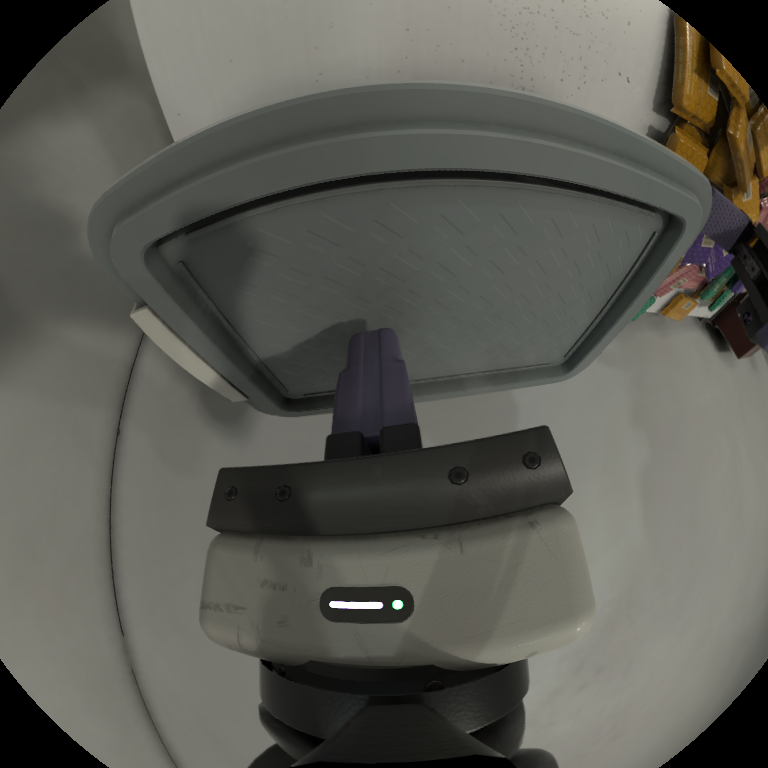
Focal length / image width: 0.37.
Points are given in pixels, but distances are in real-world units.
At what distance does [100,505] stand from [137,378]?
9.00 inches

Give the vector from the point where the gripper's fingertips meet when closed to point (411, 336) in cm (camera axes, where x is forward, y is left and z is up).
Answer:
(2.6, -1.7, 1.7)

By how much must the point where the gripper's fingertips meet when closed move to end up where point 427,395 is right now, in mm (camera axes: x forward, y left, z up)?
(82, -34, -19)

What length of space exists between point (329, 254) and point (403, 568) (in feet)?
0.34

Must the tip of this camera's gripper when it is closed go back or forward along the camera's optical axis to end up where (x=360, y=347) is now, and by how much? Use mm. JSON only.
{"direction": "back", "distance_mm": 21}

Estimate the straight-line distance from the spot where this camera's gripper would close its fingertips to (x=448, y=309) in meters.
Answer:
0.04

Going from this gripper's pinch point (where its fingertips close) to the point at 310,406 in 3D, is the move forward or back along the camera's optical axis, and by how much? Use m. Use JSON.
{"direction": "forward", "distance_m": 0.084}

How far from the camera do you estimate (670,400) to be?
0.33 meters

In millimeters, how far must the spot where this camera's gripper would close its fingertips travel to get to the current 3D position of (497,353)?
96

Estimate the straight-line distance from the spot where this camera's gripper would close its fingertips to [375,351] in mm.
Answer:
24

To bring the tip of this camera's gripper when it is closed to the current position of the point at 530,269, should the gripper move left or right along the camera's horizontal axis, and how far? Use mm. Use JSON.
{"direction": "right", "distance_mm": 70}

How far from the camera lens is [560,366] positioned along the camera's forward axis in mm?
210

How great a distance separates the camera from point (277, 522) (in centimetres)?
6.0

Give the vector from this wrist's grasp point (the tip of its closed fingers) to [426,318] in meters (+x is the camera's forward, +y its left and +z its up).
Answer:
(0.012, -0.023, 0.024)

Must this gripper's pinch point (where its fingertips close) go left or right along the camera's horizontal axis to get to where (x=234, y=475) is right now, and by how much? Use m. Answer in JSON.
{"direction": "left", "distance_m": 0.042}

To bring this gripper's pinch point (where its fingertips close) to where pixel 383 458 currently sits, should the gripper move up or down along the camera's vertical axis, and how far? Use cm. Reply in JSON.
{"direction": "down", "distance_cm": 2.8}

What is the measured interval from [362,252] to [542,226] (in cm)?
7.4

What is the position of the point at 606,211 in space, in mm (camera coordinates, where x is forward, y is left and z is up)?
(78, -94, 73)

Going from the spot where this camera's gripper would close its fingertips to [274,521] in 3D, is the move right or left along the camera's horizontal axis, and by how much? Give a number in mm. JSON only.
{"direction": "left", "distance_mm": 25}

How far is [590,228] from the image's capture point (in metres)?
0.09
